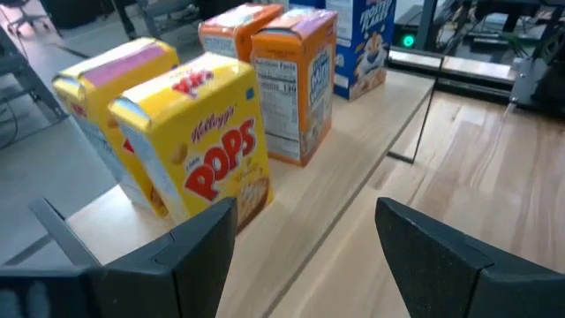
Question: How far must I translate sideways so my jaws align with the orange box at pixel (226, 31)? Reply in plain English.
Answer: To line the gripper up with the orange box at pixel (226, 31), it needs to move 2.2 in left.

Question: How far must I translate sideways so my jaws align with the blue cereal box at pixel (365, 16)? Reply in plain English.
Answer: To line the gripper up with the blue cereal box at pixel (365, 16), it needs to move 2.9 in right.

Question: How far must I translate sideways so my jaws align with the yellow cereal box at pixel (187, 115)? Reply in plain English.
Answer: To line the gripper up with the yellow cereal box at pixel (187, 115), it needs to move 2.3 in left.

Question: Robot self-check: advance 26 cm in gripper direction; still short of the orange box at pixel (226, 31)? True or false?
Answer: False.

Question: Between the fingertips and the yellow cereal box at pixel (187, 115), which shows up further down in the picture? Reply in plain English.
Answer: In the picture, the fingertips appear further down.

